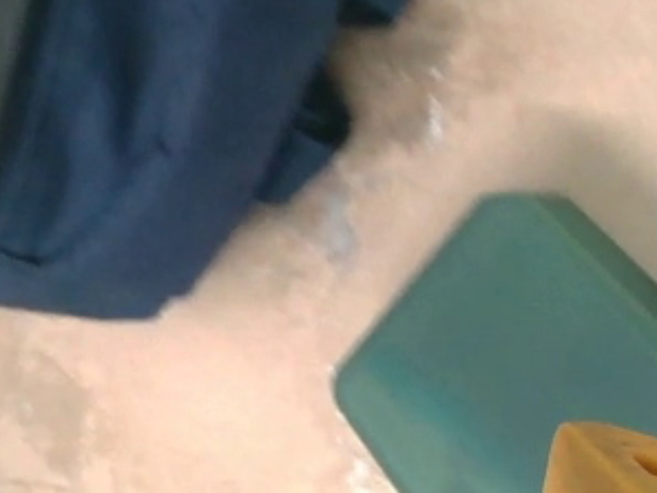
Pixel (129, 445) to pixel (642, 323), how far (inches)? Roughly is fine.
8 inches
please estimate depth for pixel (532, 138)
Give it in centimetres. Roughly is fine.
20 centimetres
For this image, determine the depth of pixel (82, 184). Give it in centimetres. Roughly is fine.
20 centimetres
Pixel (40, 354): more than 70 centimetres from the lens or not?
no
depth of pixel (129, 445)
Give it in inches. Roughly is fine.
12 inches
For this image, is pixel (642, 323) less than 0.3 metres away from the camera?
yes
